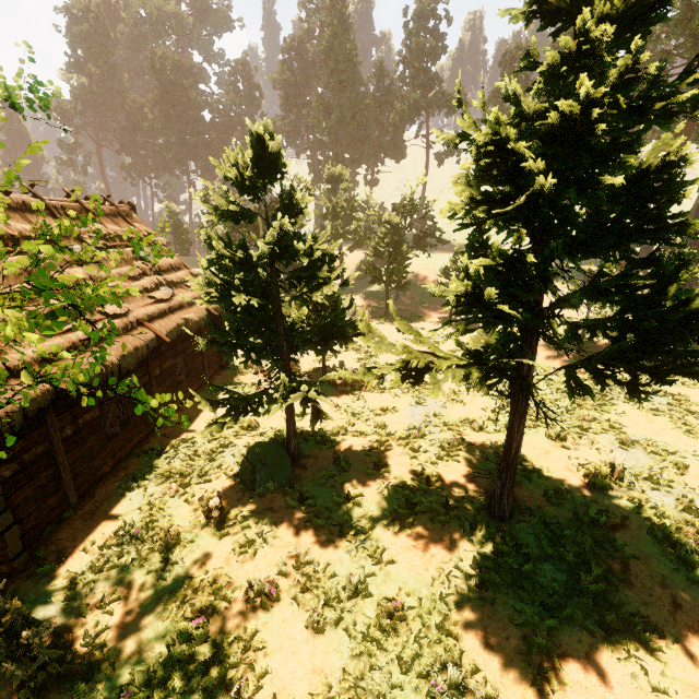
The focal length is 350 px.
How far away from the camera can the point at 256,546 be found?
8.20 m

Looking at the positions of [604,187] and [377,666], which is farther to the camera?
[377,666]

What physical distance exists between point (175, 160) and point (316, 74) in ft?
85.1

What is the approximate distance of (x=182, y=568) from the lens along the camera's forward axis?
7766mm

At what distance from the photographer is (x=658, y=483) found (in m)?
9.62

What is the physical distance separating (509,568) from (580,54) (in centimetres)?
887

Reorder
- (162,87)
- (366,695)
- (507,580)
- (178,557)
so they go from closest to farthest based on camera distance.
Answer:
(366,695) < (507,580) < (178,557) < (162,87)

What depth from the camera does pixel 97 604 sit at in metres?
7.00

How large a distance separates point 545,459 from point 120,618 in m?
11.2

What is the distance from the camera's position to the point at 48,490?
8.45m

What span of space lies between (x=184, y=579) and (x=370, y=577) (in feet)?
13.2

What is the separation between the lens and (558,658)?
19.7 feet

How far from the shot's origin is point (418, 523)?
28.0 ft

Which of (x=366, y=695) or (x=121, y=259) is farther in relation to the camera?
(x=121, y=259)

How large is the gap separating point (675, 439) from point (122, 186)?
329 ft

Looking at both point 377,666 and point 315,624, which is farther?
point 315,624

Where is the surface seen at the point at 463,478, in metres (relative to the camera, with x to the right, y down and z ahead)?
(3.16, 3.59, 9.69)

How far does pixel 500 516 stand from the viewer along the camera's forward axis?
27.4 ft

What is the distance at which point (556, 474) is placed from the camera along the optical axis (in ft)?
32.6

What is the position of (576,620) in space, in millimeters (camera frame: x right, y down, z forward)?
(4238, 5075, 6535)

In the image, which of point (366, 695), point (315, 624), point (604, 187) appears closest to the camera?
point (604, 187)

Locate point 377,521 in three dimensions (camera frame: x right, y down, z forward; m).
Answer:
(0.69, 4.27, 8.68)

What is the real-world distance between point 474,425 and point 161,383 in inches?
466
